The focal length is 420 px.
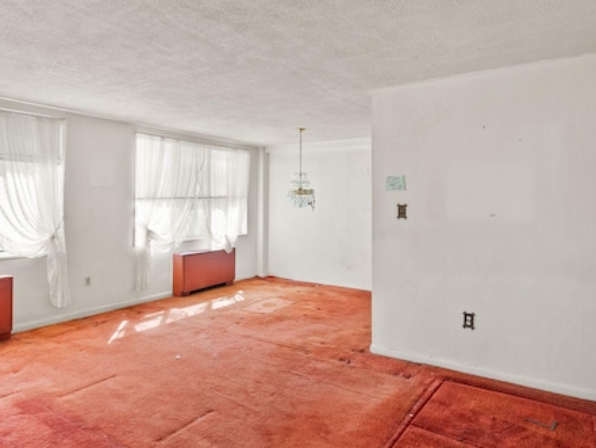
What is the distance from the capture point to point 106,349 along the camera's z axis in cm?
417

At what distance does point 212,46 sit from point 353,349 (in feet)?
9.91

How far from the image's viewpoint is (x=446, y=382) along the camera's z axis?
3.42 metres

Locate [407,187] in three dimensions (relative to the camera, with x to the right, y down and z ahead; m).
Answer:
(1.02, -0.34, 3.85)

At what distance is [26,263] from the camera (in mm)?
4725

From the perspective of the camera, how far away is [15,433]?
2.66 meters

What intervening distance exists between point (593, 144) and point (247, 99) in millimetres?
3074

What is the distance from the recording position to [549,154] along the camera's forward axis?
3176 mm

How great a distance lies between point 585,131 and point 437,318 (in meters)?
1.91

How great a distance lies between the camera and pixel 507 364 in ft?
11.3

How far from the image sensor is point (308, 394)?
3209 mm

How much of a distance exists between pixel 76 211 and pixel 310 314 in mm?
3181

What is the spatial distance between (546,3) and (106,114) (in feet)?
15.6

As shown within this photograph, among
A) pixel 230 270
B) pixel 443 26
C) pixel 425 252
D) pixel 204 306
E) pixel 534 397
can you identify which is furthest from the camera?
pixel 230 270

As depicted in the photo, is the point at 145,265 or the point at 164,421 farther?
the point at 145,265

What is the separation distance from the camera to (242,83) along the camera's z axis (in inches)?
146

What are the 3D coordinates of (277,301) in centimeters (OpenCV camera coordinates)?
(-29, 112, 621)

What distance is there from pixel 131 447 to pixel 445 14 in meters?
3.10

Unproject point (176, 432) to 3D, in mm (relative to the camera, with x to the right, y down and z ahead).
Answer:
(-759, 1294, 2702)

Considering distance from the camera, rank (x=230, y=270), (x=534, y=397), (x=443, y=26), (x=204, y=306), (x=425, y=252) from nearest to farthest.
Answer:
(x=443, y=26)
(x=534, y=397)
(x=425, y=252)
(x=204, y=306)
(x=230, y=270)

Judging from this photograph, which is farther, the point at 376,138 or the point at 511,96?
the point at 376,138

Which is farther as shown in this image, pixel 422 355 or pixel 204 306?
pixel 204 306

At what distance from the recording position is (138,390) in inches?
130
